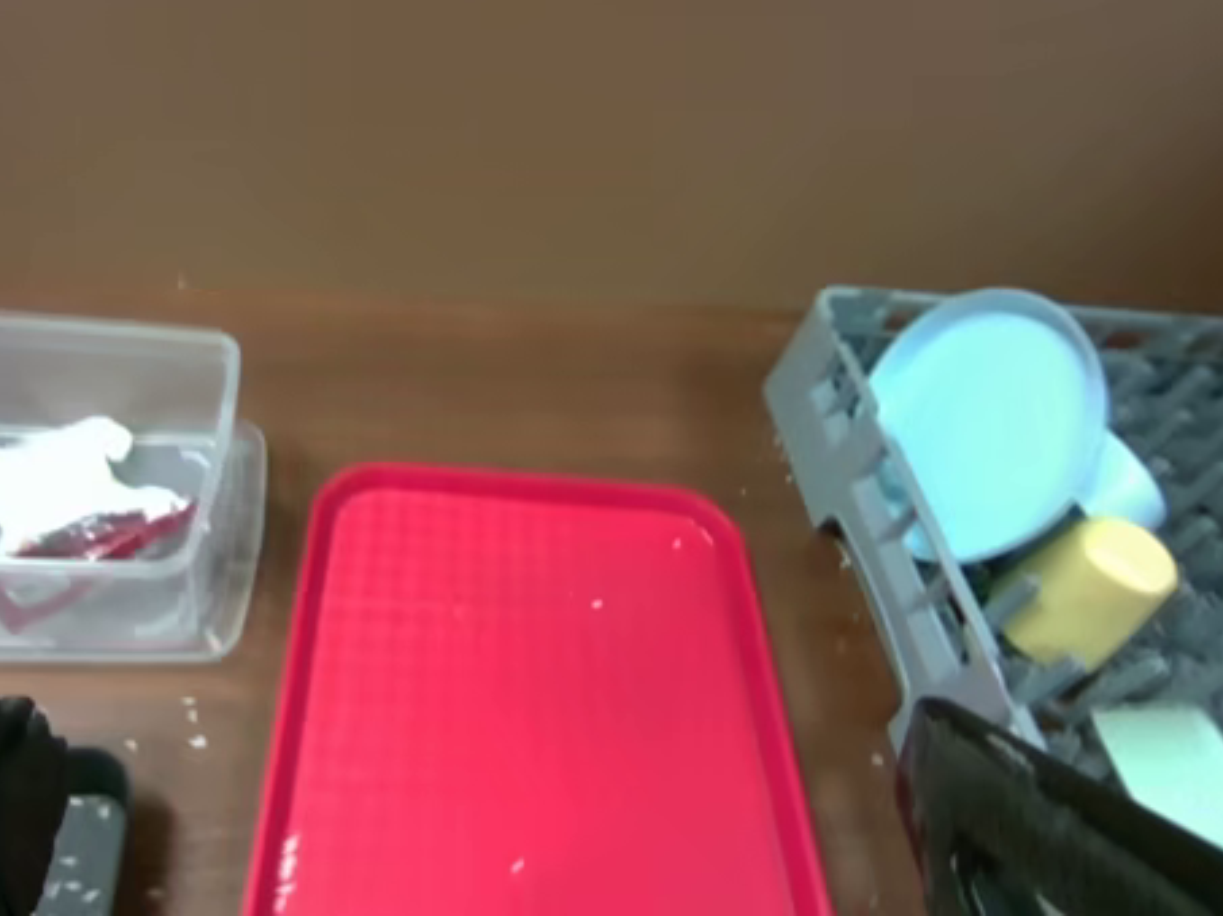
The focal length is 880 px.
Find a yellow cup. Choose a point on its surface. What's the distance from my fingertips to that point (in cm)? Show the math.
Where the fingertips would meet: at (474, 741), depth ≈ 9.5 cm
Yellow cup: at (1102, 568), depth ≈ 50.4 cm
Forward = object depth − fingertip depth = 50.4 − 9.5 = 40.9 cm
Right of the fingertips ≈ 36.1 cm
Down from the fingertips ≈ 4.6 cm
Distance = √(forward² + right² + down²) = √(40.9² + 36.1² + 4.6²) = 54.7 cm
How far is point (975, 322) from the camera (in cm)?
59.6
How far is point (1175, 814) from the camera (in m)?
0.408
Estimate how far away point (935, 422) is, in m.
0.602
